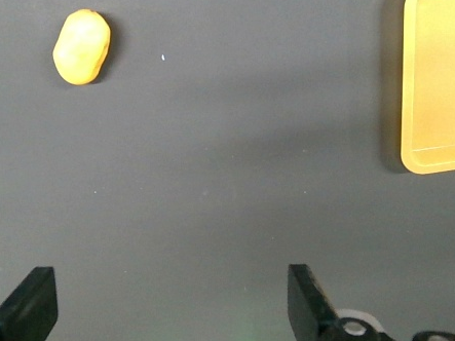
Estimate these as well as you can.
- width of the potato in scene: 5.7 cm.
- the potato maximum length: 9.1 cm.
- estimated depth of the potato: 46.0 cm.
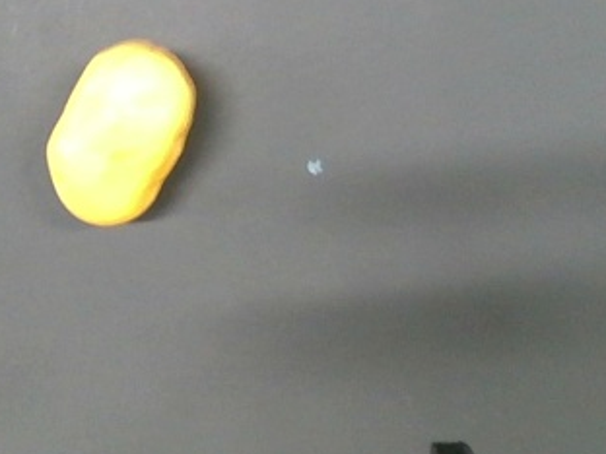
- estimated depth of the potato: 35.2 cm.
